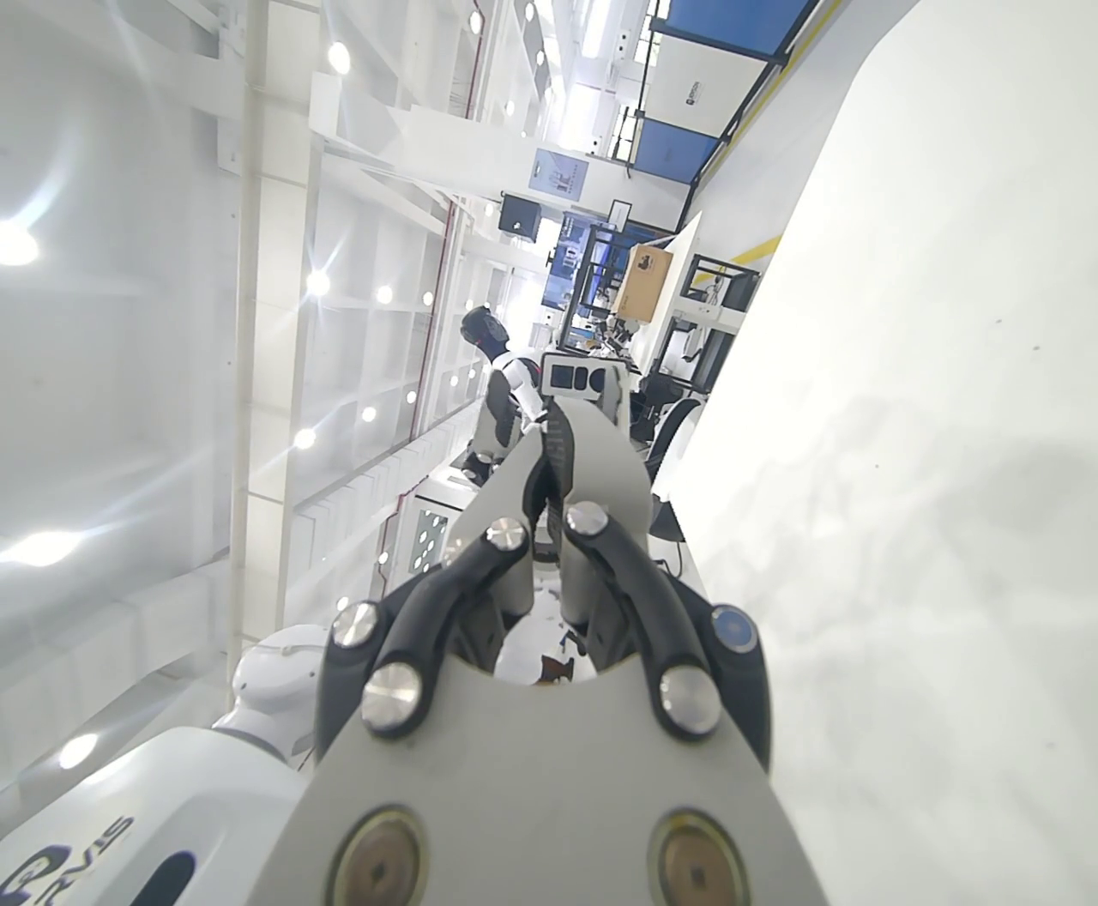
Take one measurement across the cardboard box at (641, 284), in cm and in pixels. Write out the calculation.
Real size: about 32.6 cm
Edges: (631, 319), (653, 246)
Size in the image = sqrt((653 - 631)^2 + (319 - 246)^2) = 76 px
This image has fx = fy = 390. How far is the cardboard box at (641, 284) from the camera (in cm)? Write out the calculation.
Distance from the camera = focal length * real size / size in the image = 390 * 32.6 / 76 = 167.3 cm
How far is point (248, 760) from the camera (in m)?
0.355
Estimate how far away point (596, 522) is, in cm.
8.5
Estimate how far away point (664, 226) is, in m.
4.696
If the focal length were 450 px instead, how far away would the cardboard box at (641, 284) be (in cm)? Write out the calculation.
Distance from the camera = focal length * real size / size in the image = 450 * 32.6 / 76 = 193.0 cm
